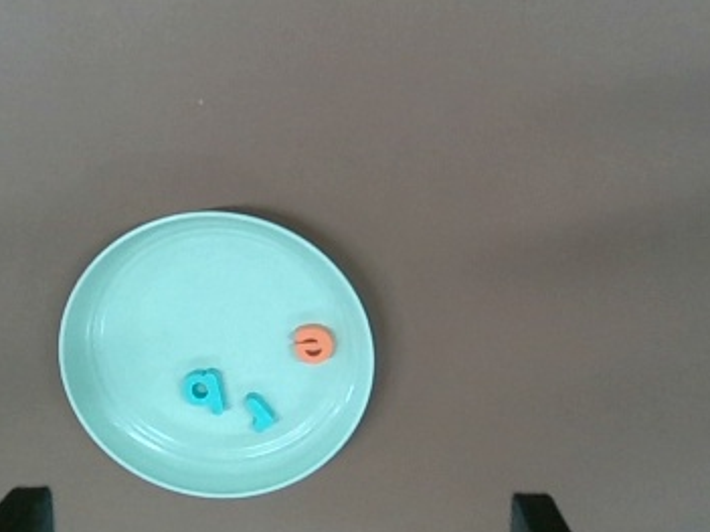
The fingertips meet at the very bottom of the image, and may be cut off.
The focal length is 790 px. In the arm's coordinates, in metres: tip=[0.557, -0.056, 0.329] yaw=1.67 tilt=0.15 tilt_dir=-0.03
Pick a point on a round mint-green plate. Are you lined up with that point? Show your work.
Round mint-green plate: pixel (199, 292)
Spot straight below the gripper: (326, 183)
Error right in the picture ≈ -0.083 m
Error up in the picture ≈ -0.069 m
Picture right, in the arm's axes = (cos(yaw), sin(yaw)) = (cos(1.67), sin(1.67)) = (-0.099, 0.995)
Picture up, in the arm's axes = (-sin(yaw), cos(yaw)) = (-0.995, -0.099)
Move = error right × picture right + error up × picture up = -0.083 × (-0.099, 0.995) + (-0.069) × (-0.995, -0.099) = (0.077, -0.076) m
Target = tip + move = (0.557, -0.056) + (0.077, -0.076) = (0.634, -0.132) m
Distance to move = √(0.077² + (-0.076)²) = 0.108 m
Lined up (within 0.02 m)? 0.108 ≥ 0.02, so no
